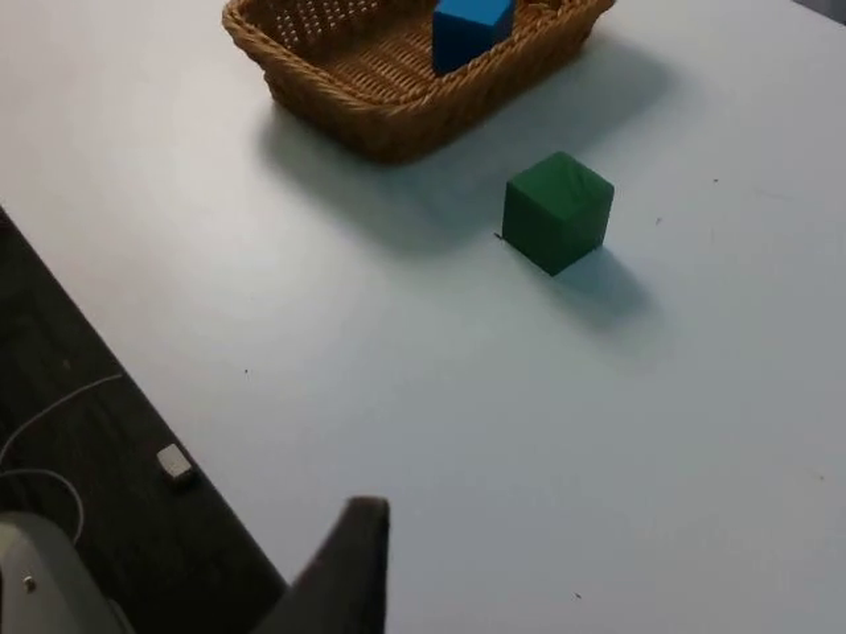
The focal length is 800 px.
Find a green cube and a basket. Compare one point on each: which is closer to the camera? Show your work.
Green cube: pixel (559, 198), depth ≈ 50.4 cm
Basket: pixel (345, 62), depth ≈ 66.6 cm
Comparison: 50.4 < 66.6
Closer: green cube
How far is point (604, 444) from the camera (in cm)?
45.3
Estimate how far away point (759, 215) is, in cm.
57.4
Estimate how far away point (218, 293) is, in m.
0.518
